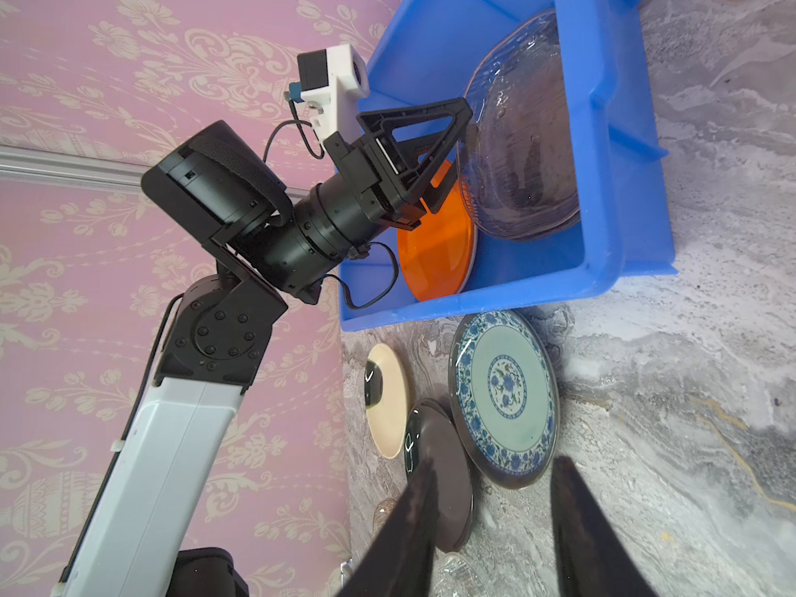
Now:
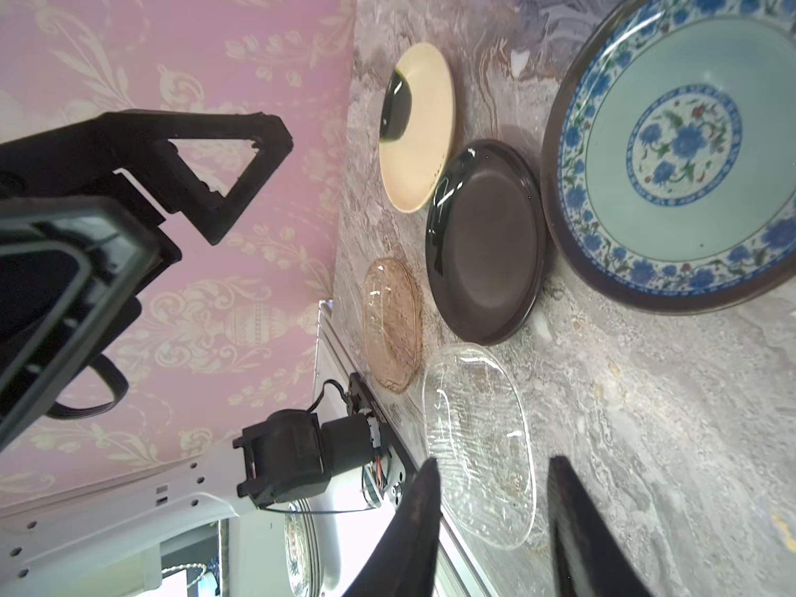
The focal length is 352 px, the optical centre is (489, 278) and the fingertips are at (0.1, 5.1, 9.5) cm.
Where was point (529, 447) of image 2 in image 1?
out of view
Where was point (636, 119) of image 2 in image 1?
[487, 374]
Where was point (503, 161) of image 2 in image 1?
[435, 411]
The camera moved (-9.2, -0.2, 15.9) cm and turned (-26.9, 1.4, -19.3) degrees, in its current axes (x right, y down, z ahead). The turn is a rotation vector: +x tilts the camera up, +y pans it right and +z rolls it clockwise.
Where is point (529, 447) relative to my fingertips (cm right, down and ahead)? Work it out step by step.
Same point in image 1: out of view, so can't triangulate
Depth ≈ 26.4 cm
Right of the camera ≈ 3.0 cm
Down from the camera ≈ 11.9 cm
From the fingertips = (right, down, depth) - fingertips = (3.0, 11.9, 26.4) - (0.1, 5.1, 9.5) = (2.9, 6.8, 16.9) cm
Would the fingertips close on that exact spot? no
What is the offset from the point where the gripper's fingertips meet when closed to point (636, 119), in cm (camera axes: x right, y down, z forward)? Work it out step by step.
Same point in image 1: (487, 374)
Lens distortion: small
With the camera's turn undone = (487, 374) rotated by (26.9, -1.4, 19.3) degrees = (475, 201)
Shift in x = 475 - 636 = -161 px
Pixels from centre = 475 - 489 = -14 px
Depth = (focal length · move right - pixels from centre · move ahead) / shift = (352 · (-9.2) - (-14) · 15.9) / (-161) = (-3238.4 - (-222.6)) / (-161) = -3015.8 / (-161) = 18.7 cm
Right of the camera ≈ 7.9 cm
Down from the camera ≈ -7.9 cm
From the fingertips = (right, down, depth) - fingertips = (7.9, -7.9, 18.7) - (0.1, 5.1, 9.5) = (7.8, -13.0, 9.2) cm
Would the fingertips close on that exact spot? no
